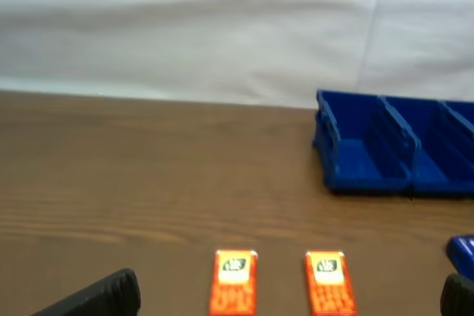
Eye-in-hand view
1. In a top-bottom mirrored copy of this photo, which side shows the blue tray @ x=412, y=146, right or left?
[A] right
[B] left
A
2. To slide the orange box @ x=332, y=300 to the horizontal centre of the photo, which way should it move, right or left?
[A] left
[B] right
A
